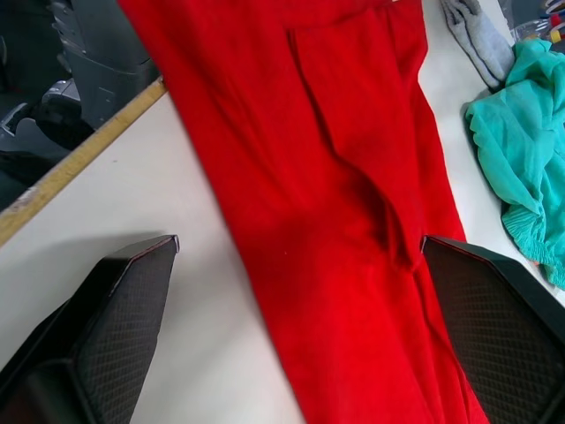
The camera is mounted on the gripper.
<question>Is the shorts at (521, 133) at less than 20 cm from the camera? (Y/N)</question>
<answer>N.</answer>
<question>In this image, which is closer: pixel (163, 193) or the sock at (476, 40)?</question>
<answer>pixel (163, 193)</answer>
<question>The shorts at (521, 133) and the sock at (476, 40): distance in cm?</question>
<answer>12.9</answer>
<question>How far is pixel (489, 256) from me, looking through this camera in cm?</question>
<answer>7.4</answer>
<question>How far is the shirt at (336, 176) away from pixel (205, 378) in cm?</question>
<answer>9.8</answer>
